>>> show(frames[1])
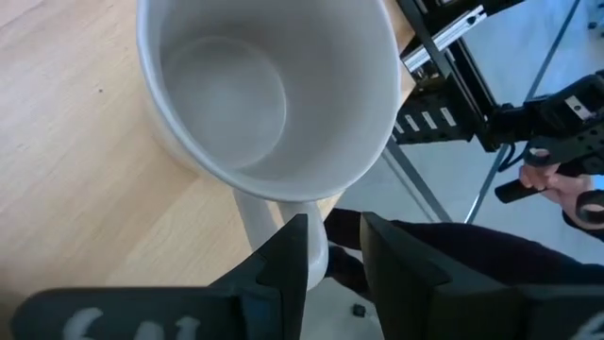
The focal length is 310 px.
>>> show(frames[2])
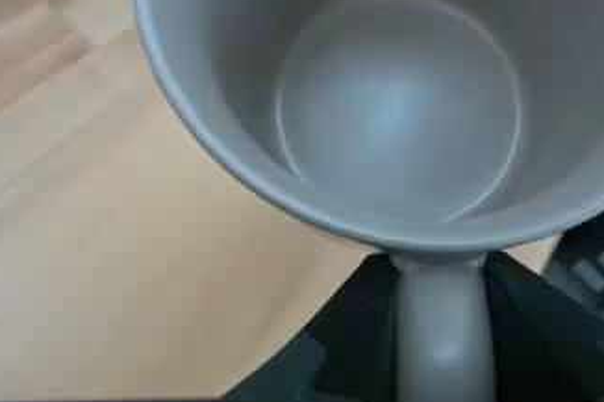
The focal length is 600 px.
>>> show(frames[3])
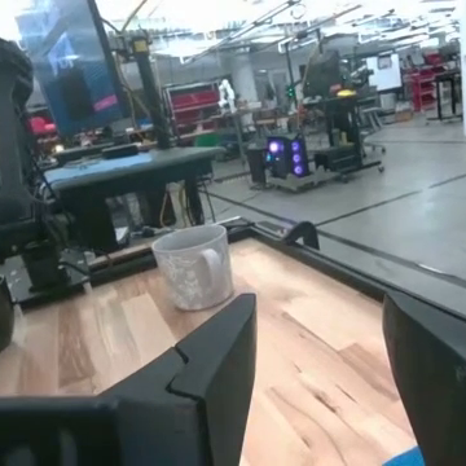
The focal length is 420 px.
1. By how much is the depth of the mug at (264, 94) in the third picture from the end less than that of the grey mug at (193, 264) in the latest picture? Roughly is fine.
13 inches
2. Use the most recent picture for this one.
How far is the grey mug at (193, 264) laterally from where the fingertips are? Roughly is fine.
left: 5 inches
